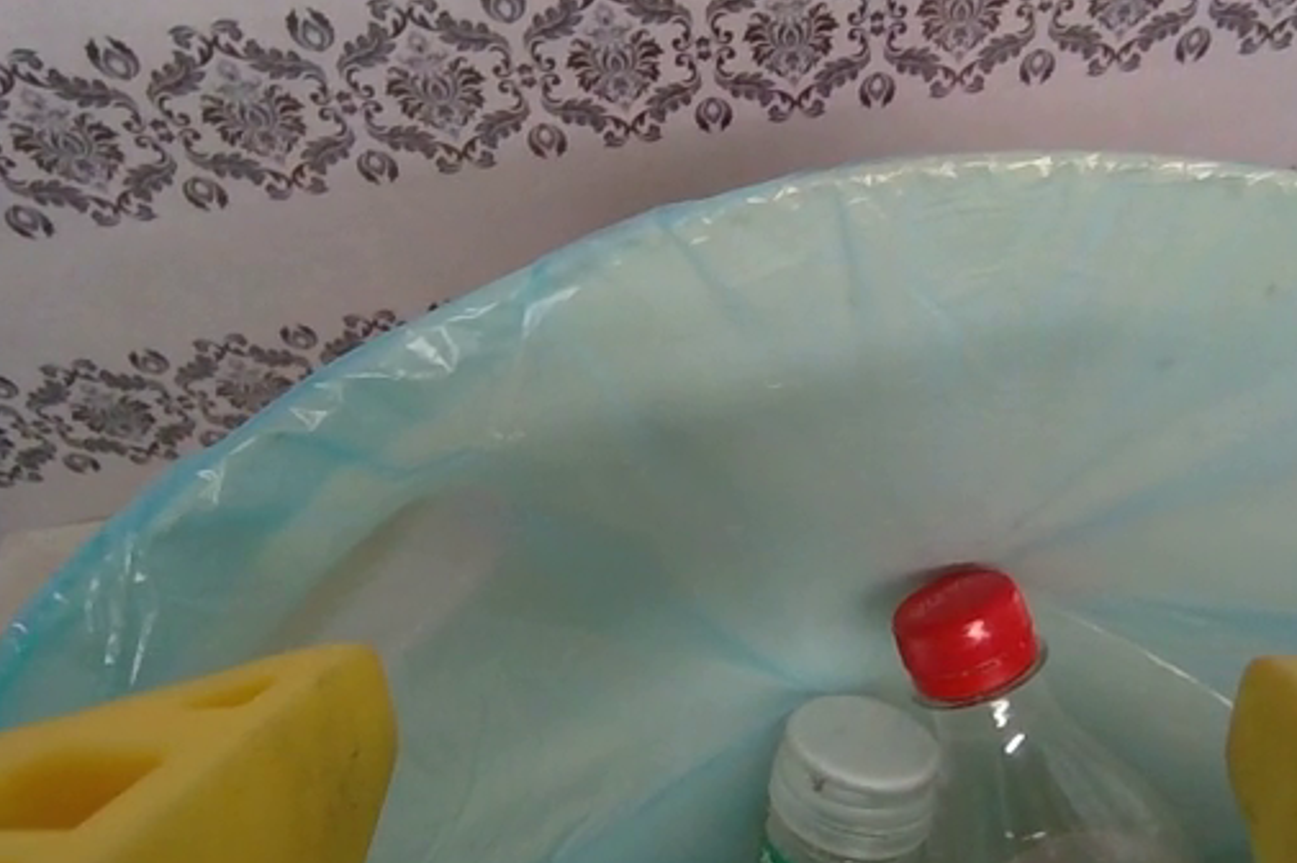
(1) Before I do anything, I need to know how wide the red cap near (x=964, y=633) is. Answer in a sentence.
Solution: A gripper closing on the red cap near (x=964, y=633) needs an opening of about 30 mm.
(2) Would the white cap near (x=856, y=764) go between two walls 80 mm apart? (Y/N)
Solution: Y
